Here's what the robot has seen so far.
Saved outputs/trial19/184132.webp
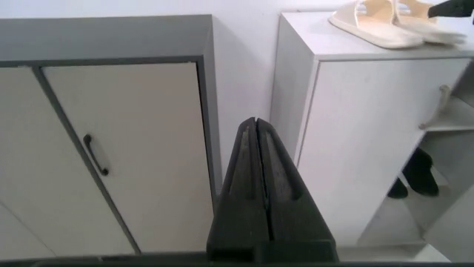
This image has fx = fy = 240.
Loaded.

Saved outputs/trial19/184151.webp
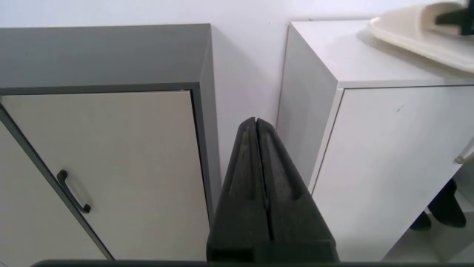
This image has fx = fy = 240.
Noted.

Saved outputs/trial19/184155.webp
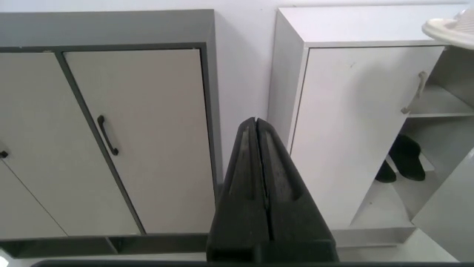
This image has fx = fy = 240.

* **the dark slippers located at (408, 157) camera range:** 71.4 cm
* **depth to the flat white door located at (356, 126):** 51.3 cm
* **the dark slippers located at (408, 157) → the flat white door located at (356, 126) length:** 33.5 cm
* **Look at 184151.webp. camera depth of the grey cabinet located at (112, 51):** 36.8 cm
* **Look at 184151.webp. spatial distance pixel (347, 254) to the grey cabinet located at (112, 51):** 64.9 cm
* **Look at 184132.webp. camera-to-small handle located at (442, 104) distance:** 40.7 cm
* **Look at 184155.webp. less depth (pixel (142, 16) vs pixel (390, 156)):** Pixel (142, 16)
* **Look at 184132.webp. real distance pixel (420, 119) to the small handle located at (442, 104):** 4.0 cm
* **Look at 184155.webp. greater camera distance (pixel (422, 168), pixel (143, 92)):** Pixel (422, 168)
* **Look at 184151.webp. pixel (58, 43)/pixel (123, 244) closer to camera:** Pixel (58, 43)
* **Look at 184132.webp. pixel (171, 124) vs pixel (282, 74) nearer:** Pixel (171, 124)
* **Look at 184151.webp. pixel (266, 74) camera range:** 55.9 cm
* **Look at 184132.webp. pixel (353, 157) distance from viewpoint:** 48.9 cm
